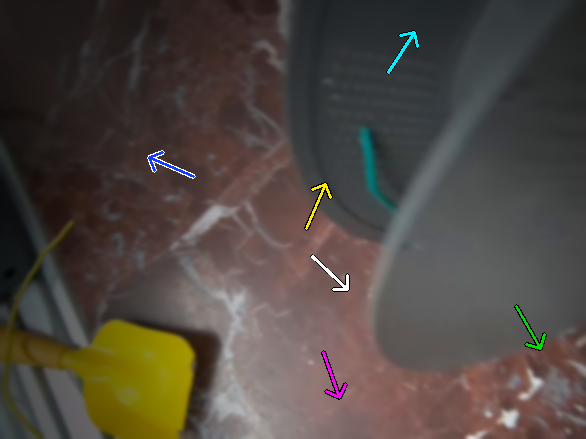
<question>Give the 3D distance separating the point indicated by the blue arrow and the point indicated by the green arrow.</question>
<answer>28.6 centimeters</answer>
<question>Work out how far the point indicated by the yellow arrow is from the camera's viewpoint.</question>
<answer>14.9 centimeters</answer>
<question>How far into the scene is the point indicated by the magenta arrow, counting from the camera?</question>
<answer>24.9 centimeters</answer>
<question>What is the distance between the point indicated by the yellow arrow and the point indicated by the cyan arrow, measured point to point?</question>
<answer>5.3 centimeters</answer>
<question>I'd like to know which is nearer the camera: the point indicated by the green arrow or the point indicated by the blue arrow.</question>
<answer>the point indicated by the green arrow</answer>
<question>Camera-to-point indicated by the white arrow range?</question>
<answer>26.1 centimeters</answer>
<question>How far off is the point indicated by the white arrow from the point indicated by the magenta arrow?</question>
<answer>6.4 centimeters</answer>
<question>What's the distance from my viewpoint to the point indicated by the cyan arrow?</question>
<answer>11.8 centimeters</answer>
